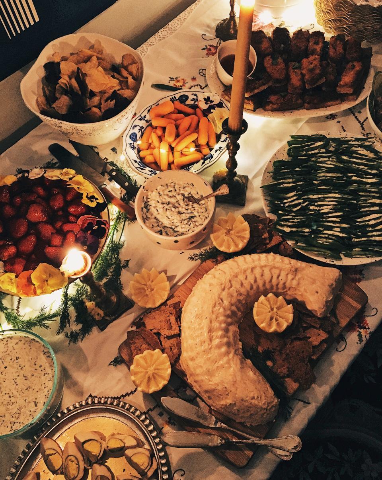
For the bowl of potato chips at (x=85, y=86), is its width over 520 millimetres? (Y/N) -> N
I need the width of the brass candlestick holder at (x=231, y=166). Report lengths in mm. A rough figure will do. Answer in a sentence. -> That'd be about 64 millimetres.
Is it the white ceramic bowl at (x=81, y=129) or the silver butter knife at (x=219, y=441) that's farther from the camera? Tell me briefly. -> the white ceramic bowl
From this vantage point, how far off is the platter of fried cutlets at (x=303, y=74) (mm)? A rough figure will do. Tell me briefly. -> Around 1160 millimetres.
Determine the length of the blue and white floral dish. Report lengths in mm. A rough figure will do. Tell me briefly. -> Best guess, 223 millimetres.
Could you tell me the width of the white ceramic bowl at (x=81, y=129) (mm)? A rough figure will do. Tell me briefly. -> About 236 millimetres.
